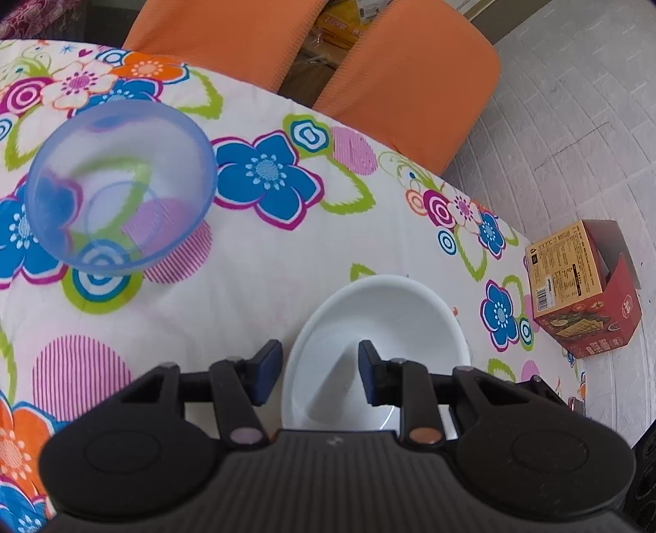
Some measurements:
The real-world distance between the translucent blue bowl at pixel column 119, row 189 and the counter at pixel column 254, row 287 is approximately 0.106 meters.
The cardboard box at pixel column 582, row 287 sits 0.297 meters from the camera.
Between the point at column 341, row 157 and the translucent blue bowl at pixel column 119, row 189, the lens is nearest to the translucent blue bowl at pixel column 119, row 189.
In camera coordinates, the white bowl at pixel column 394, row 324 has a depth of 0.171 meters.
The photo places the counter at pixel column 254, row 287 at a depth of 0.173 meters.
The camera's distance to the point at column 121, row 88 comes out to 0.159 meters.
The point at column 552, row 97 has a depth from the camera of 0.587 meters.
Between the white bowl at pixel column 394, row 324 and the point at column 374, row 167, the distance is 0.165 meters.
